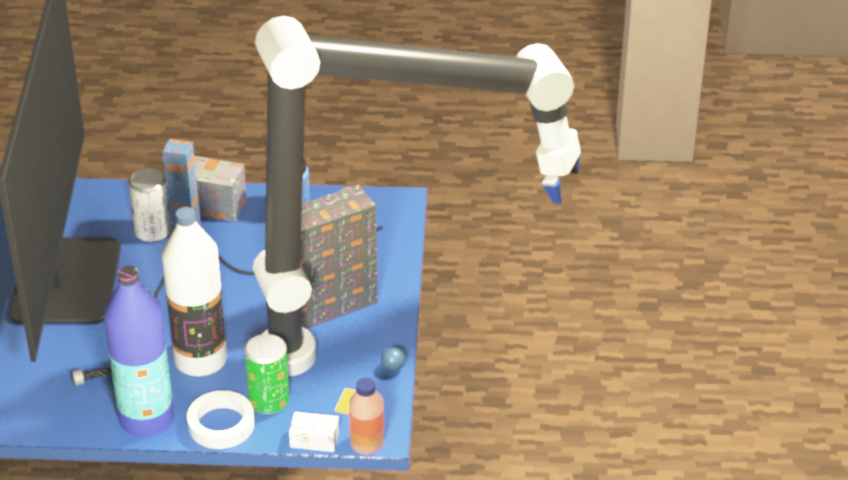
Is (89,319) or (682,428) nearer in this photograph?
(89,319)

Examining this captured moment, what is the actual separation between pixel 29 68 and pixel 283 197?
464 mm

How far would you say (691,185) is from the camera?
460.3 centimetres

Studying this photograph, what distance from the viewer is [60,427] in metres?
3.04

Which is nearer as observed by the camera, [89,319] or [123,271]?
[123,271]

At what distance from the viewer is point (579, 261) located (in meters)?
4.39

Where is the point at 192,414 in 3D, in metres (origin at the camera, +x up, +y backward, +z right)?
(-0.278, -3.024, -0.369)

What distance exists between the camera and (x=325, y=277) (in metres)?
3.16

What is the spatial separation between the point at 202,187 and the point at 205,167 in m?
0.04

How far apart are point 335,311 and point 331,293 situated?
44 mm

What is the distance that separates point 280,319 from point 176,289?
0.582 feet

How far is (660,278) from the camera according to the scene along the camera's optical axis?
4.34m

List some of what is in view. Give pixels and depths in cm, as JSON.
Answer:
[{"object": "box", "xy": [180, 178], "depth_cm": 331.3}, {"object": "ball", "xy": [392, 359], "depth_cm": 310.7}]

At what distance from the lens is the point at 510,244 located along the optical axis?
174.53 inches

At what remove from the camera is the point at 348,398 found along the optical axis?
3.08 meters

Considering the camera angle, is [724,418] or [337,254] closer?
[337,254]

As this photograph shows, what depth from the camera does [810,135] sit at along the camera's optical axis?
475.7 cm

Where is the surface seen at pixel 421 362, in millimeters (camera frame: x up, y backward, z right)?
(-267, -4130, -5)
